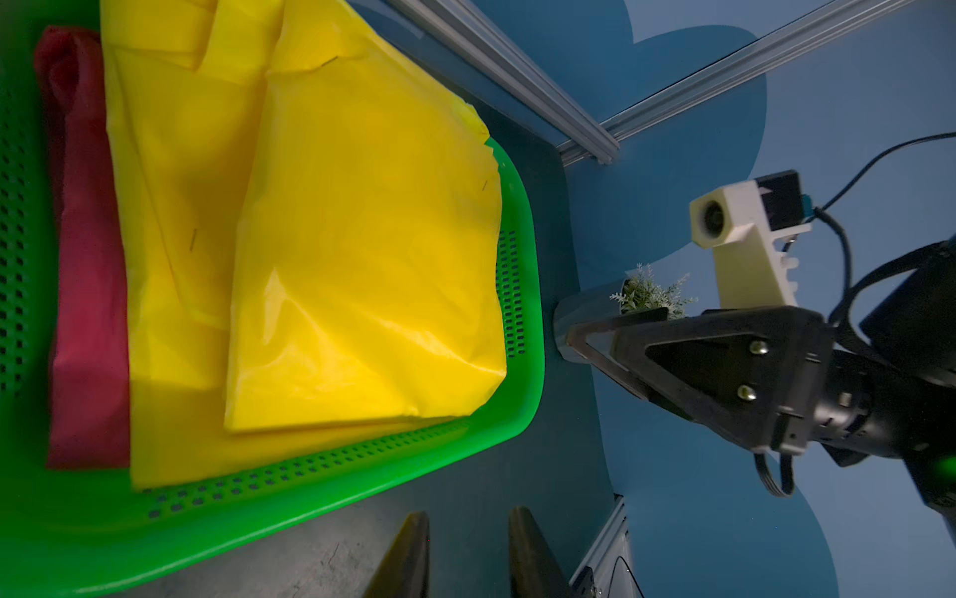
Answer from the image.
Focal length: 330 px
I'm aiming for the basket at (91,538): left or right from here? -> Left.
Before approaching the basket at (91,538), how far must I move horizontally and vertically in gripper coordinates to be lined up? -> Left 14.5 centimeters, down 4.1 centimeters.
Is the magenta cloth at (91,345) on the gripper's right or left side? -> Left.
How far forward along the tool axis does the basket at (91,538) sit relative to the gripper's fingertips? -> 1.4 centimeters.
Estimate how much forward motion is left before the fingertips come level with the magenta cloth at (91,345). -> 7.0 centimeters.
